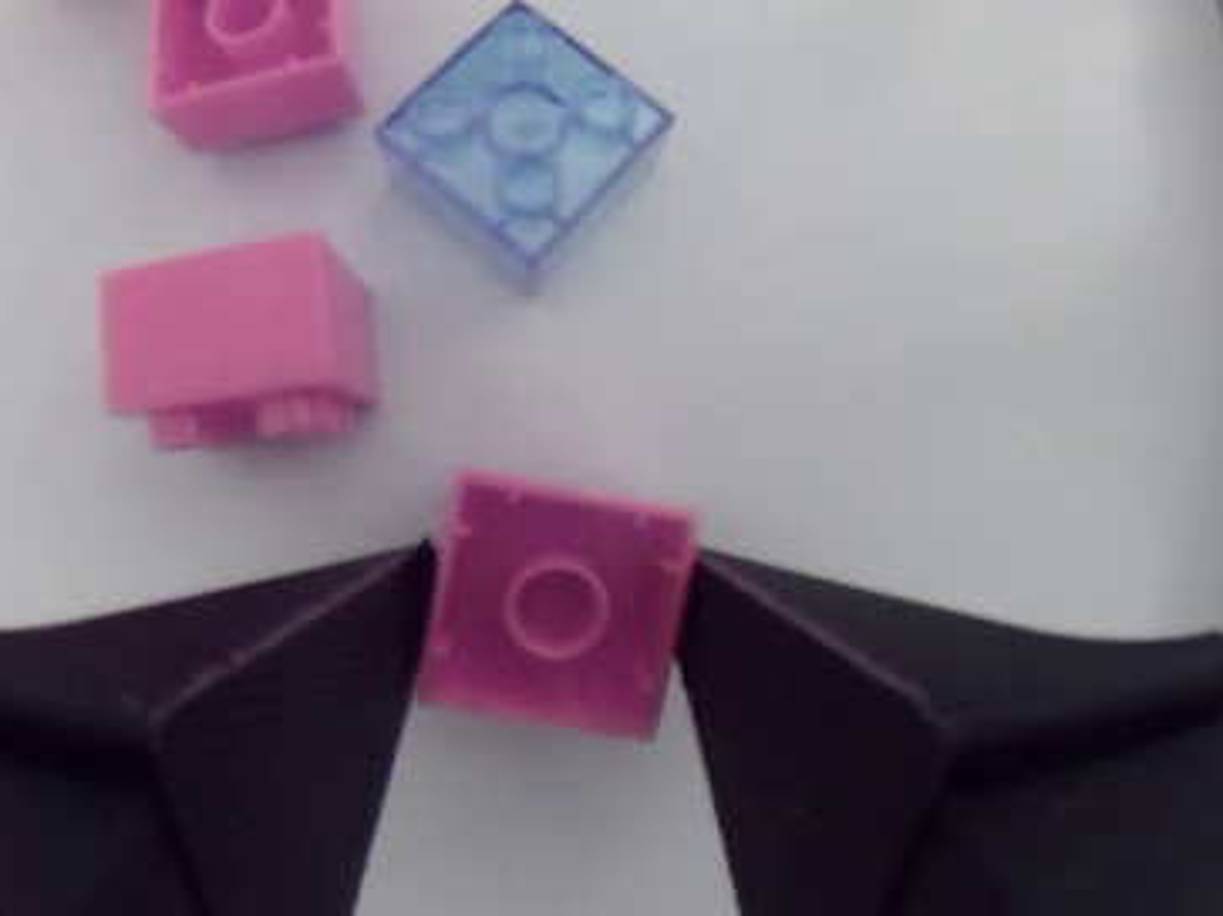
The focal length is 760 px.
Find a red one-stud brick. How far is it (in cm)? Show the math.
Position in the image: (554, 594)
Endpoints: (439, 586), (677, 630)
Apparent size = √((677 − 439)² + (630 − 586)²) = 242 px
Real size ≈ 3.0 cm
Depth = focal length × real size / apparent size = 760 × 3.0 / 242 = 9.4 cm
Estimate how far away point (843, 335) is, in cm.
12.0
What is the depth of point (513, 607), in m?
0.09
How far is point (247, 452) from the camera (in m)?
0.12
